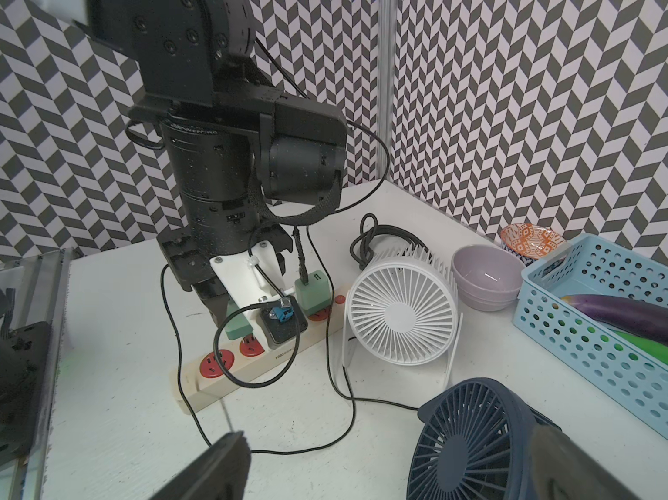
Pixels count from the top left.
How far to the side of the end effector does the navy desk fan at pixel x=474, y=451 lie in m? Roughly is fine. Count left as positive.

-0.07

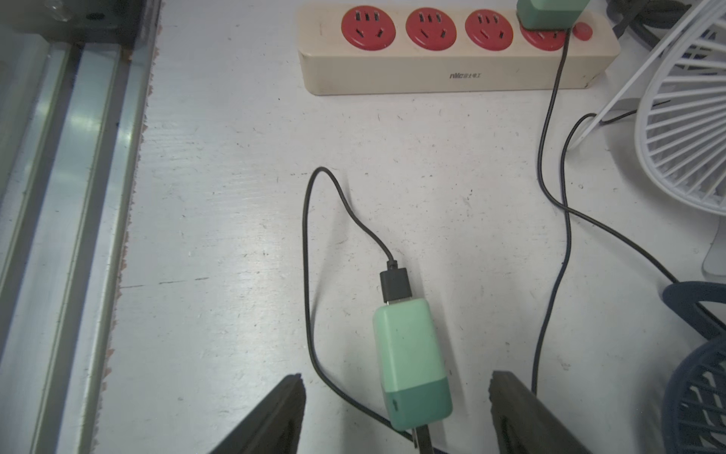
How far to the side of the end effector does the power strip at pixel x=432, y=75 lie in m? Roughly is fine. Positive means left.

-0.03

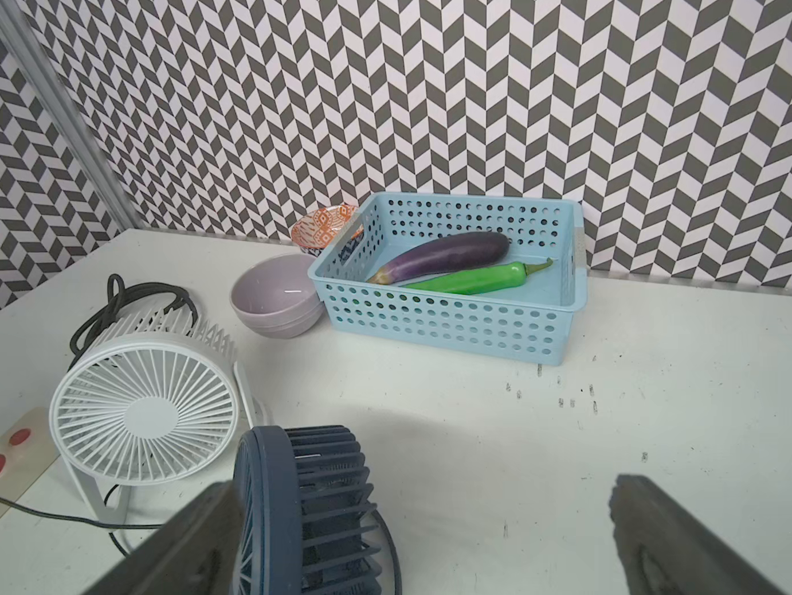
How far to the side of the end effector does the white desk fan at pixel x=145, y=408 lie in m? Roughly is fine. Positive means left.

0.21

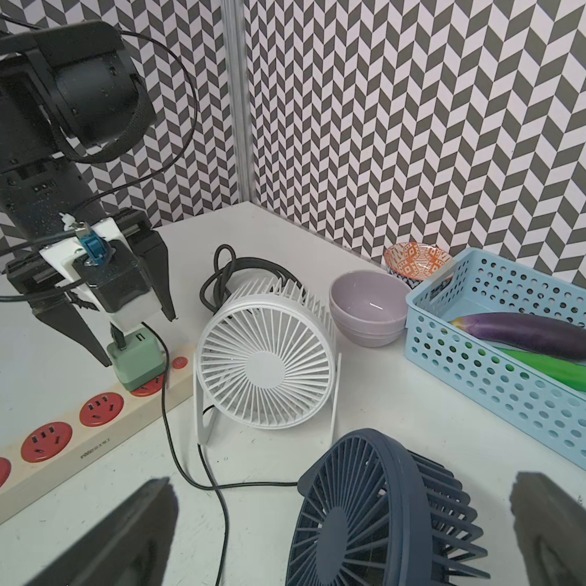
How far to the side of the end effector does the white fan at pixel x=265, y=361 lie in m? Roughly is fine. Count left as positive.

0.05

